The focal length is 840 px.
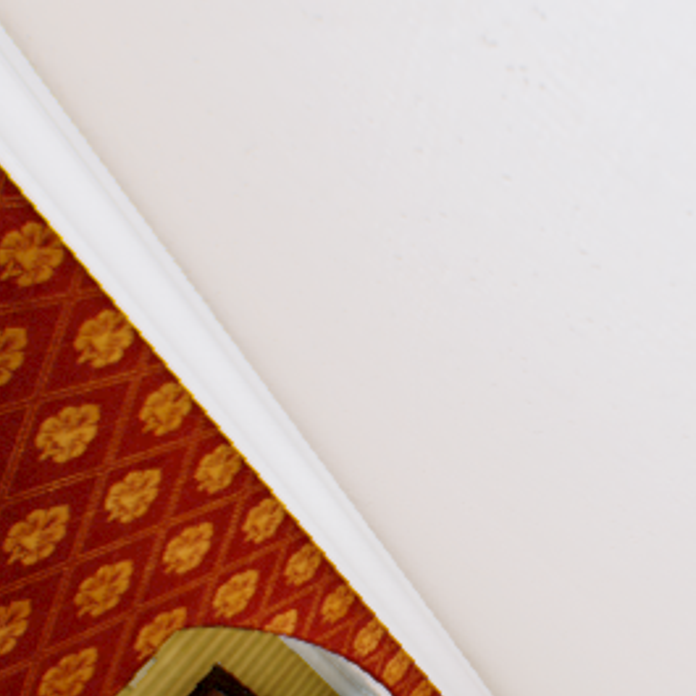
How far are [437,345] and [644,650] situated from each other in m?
1.46

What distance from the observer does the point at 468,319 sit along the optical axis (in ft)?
6.69

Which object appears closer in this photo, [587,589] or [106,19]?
[106,19]

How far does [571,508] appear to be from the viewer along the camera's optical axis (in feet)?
7.79

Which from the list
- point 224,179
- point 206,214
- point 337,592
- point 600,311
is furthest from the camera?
point 337,592

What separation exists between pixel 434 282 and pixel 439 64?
1.97 feet

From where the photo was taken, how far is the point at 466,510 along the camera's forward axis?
2.97 m

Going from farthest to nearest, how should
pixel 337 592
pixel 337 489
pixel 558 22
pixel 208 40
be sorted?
pixel 337 592 > pixel 337 489 > pixel 208 40 > pixel 558 22

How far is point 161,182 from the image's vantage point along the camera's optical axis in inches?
107

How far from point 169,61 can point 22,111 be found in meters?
0.82

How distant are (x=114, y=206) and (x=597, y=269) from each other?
186 centimetres

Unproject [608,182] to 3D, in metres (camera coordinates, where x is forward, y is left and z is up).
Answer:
(1.43, -0.44, 0.27)

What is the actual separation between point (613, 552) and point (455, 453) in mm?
594

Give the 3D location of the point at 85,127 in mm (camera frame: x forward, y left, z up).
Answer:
(2800, 740, 619)

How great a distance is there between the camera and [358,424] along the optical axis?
307 cm

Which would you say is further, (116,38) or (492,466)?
(492,466)

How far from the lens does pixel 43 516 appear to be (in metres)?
3.11

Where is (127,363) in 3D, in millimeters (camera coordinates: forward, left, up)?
(3213, 757, -84)

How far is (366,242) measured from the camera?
2.13 metres

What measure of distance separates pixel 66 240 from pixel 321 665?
22.8 feet

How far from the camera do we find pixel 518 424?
7.33 ft

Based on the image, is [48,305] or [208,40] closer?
[208,40]

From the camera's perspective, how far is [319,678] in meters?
8.85
